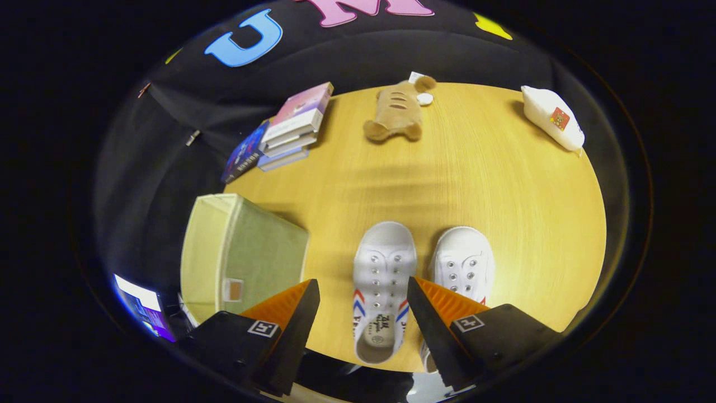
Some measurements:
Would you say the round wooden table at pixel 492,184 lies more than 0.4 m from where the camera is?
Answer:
no
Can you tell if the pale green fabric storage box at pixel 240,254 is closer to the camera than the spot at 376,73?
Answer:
yes
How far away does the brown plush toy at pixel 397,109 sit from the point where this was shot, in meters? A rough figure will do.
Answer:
0.32 m
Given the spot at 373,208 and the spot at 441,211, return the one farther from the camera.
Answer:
the spot at 373,208
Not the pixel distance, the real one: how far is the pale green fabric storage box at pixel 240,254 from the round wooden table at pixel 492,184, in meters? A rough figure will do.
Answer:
0.39 m
